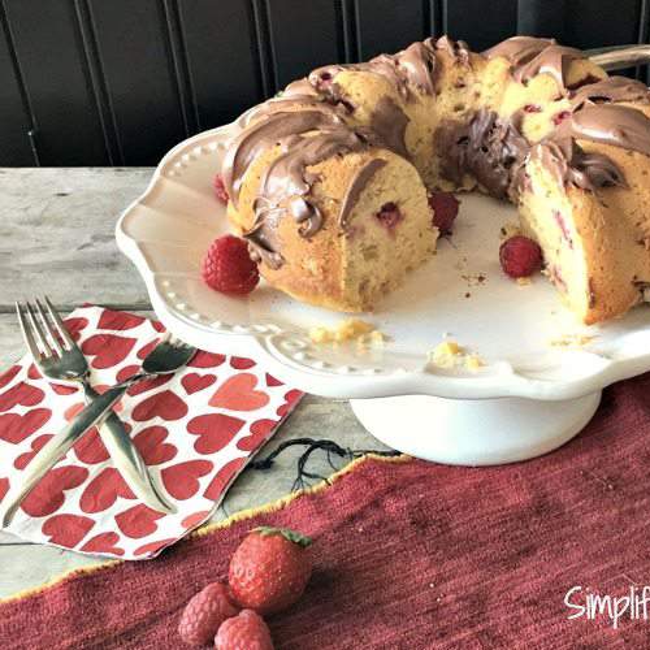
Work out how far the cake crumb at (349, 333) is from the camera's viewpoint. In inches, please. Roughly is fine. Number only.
25
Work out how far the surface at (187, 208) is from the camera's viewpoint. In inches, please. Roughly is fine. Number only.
28
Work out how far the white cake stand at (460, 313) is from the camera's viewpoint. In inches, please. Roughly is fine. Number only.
26
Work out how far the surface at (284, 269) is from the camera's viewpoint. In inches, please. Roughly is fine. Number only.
26
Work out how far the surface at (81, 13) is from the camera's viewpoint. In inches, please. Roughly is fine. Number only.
35
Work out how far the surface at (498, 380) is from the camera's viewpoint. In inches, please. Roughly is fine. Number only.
23
